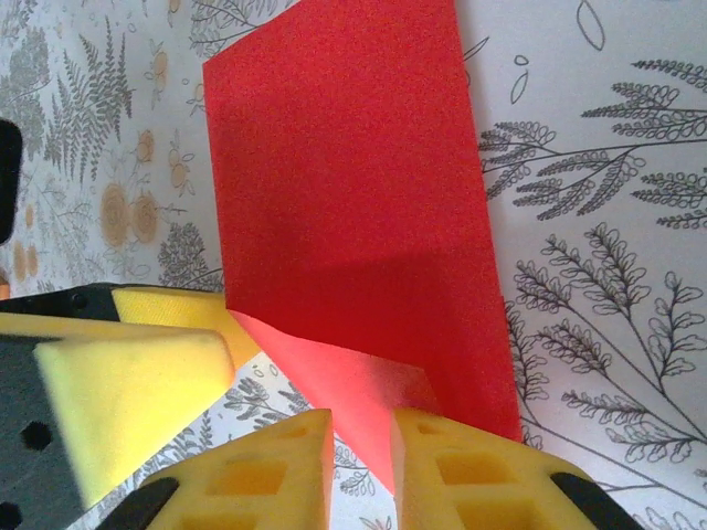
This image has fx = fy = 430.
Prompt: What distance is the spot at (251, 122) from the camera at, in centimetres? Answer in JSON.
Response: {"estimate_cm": 16.8}

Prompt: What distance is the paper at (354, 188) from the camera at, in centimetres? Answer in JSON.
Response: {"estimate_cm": 14.1}

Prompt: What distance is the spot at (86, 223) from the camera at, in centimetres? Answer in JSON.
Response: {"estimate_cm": 29.5}

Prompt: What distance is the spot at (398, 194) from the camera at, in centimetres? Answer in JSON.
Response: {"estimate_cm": 13.2}

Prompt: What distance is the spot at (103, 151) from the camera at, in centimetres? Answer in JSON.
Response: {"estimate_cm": 27.3}

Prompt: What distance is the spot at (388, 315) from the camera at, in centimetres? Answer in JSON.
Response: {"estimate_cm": 13.5}

